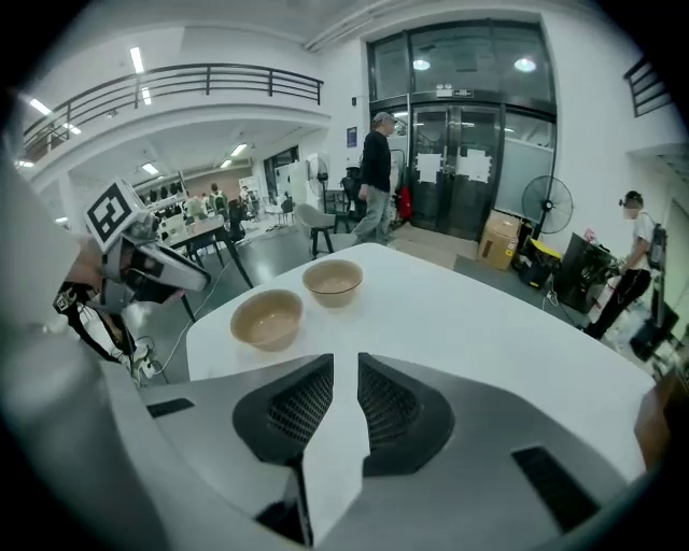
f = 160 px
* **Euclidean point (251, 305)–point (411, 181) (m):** 3.662
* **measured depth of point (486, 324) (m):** 0.248
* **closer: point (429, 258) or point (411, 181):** point (429, 258)
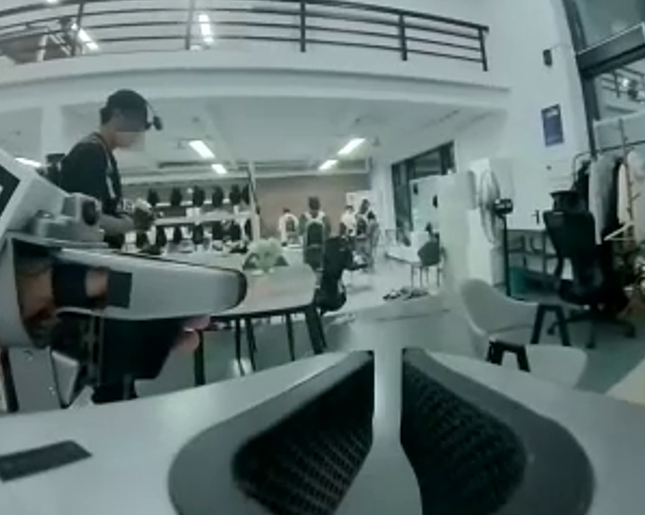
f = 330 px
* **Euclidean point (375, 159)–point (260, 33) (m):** 3.171
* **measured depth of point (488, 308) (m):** 1.359
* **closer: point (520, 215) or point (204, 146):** point (520, 215)
